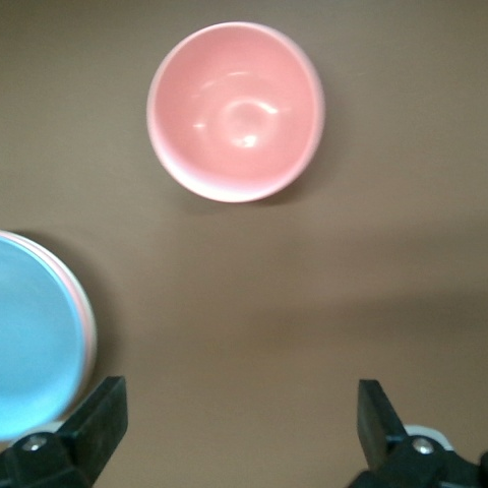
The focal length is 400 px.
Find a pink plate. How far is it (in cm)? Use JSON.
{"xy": [236, 96], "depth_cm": 34.3}
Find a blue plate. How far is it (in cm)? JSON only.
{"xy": [15, 345], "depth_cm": 39.6}
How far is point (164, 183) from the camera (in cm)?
37.2
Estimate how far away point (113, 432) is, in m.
0.136
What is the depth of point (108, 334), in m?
0.396
